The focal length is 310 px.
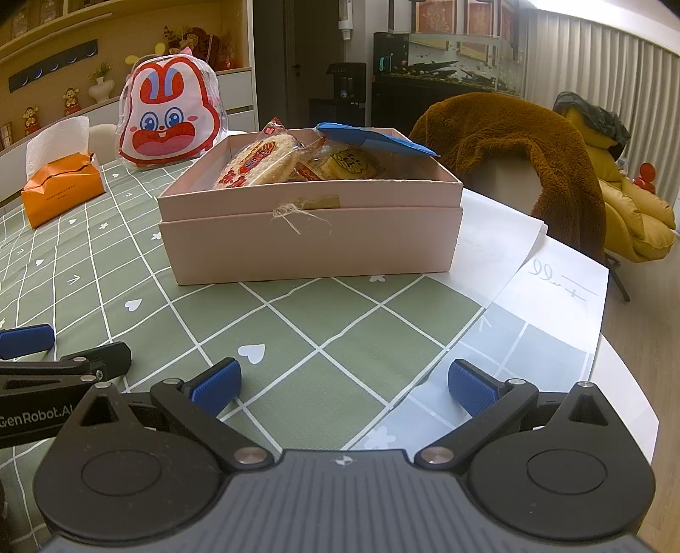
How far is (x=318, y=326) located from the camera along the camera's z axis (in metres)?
0.181

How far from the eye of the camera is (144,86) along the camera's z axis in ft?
1.297

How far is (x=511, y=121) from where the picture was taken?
53.3 cm

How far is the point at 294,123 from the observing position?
8.485ft

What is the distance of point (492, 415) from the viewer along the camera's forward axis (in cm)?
6.8

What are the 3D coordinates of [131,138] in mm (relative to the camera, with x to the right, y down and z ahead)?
(-385, -268, 435)

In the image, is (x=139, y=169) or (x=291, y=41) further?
(x=291, y=41)

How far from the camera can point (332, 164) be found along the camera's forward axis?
0.233 meters

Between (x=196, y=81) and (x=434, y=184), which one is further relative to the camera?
(x=196, y=81)

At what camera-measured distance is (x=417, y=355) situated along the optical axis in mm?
165

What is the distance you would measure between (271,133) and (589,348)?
292mm

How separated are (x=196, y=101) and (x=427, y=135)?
1.653 feet

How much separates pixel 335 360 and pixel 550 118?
25.62 inches

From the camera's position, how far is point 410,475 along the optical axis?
50 mm

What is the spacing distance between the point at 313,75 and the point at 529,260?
2.833 m

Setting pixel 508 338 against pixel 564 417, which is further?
pixel 508 338

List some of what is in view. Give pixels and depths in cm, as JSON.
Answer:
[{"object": "pink cardboard box", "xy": [310, 246], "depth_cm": 20.2}, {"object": "brown fleece", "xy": [510, 140], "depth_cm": 51.6}, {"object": "yellow packet", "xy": [350, 163], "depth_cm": 24.1}, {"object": "round rice cracker", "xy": [259, 163], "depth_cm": 21.1}, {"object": "blue packet", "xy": [378, 140], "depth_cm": 21.9}]

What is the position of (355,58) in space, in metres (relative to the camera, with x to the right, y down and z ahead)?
(0.088, -1.731, 1.964)
